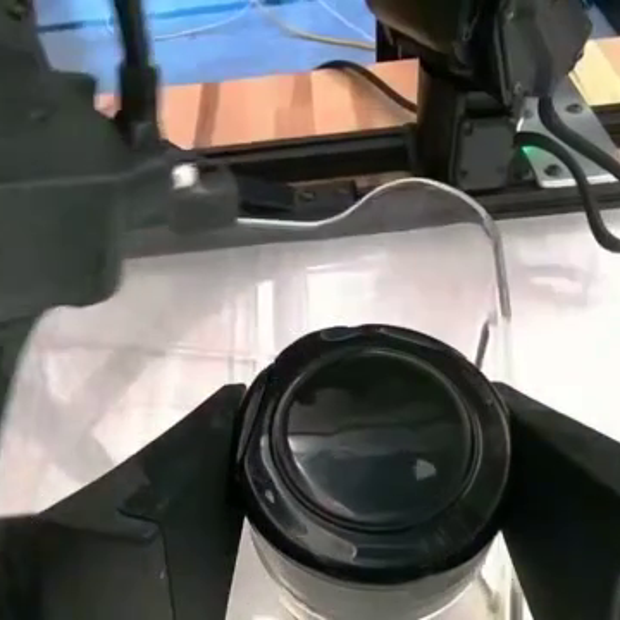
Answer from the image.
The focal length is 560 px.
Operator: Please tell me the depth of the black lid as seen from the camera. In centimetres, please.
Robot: 8.2 centimetres.
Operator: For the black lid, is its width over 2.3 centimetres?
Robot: Yes.
